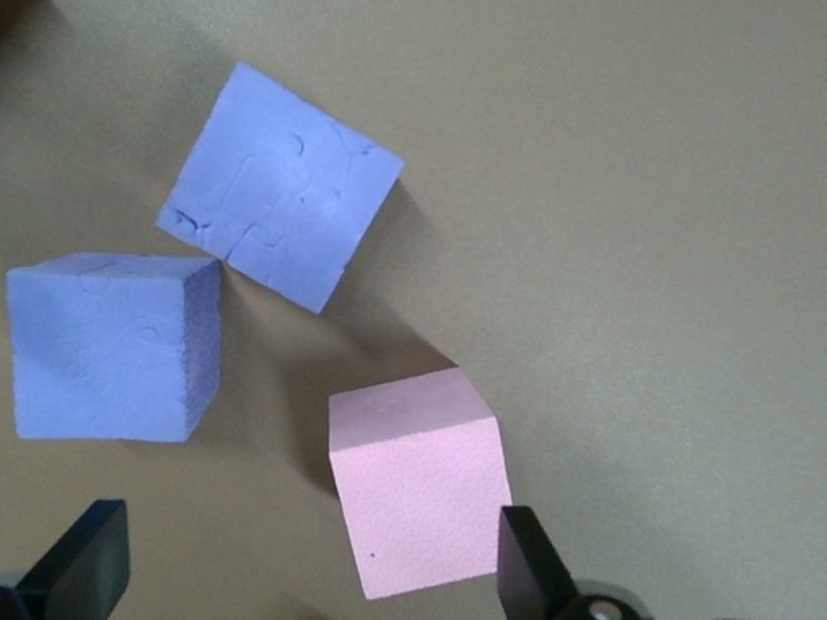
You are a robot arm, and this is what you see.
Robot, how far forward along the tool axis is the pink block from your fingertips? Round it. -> 6 cm
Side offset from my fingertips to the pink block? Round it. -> 3 cm right
